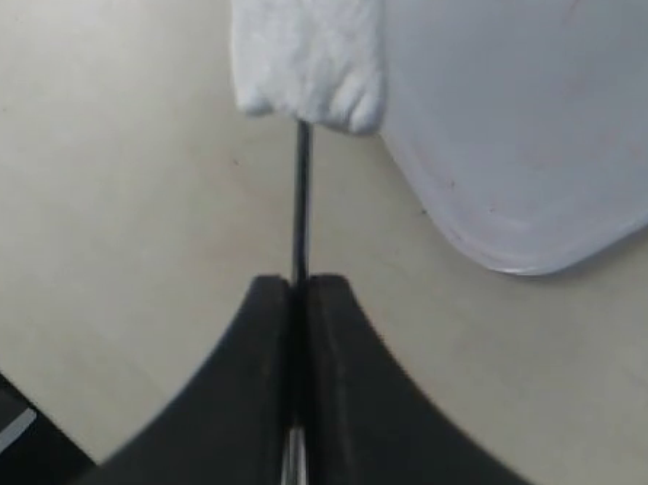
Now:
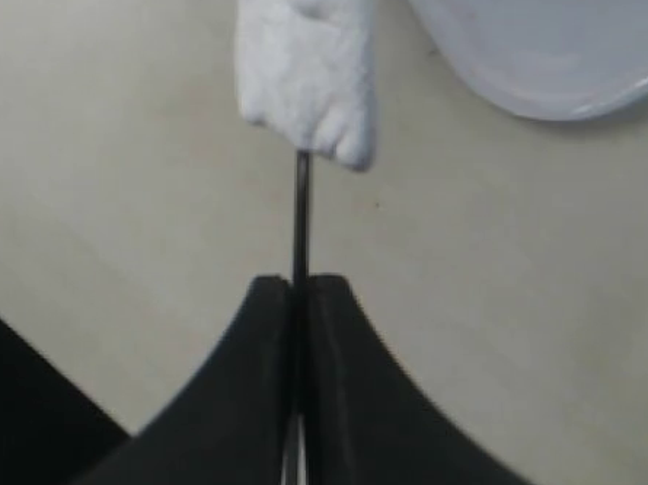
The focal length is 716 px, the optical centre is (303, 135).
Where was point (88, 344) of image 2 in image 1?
hidden
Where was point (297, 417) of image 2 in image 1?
on the gripper
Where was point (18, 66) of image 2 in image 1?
[82, 216]
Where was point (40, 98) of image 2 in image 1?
[100, 244]
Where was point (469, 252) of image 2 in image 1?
[458, 382]
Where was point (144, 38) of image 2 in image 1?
[186, 196]
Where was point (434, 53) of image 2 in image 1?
[422, 214]
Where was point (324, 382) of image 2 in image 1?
on the gripper
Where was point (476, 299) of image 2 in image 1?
[465, 422]
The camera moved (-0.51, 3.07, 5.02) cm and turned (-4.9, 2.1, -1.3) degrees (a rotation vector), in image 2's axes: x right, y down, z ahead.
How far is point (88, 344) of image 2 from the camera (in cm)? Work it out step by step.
Same point in image 1: hidden, so can't triangulate
Estimated depth ≈ 24.7 cm
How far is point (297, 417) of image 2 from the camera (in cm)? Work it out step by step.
Same point in image 1: it moves with the camera, so can't triangulate
Estimated depth ≈ 10.8 cm
